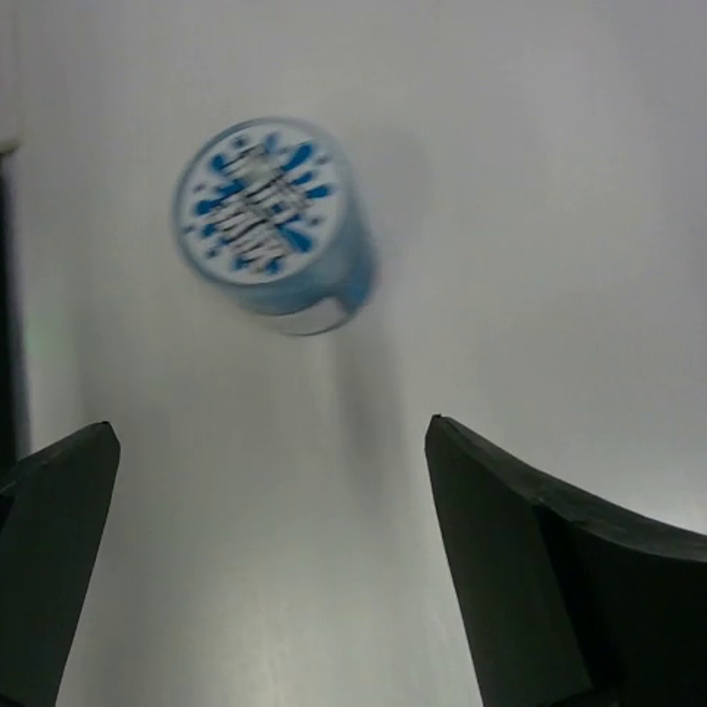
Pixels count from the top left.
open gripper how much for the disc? 0.063 m.
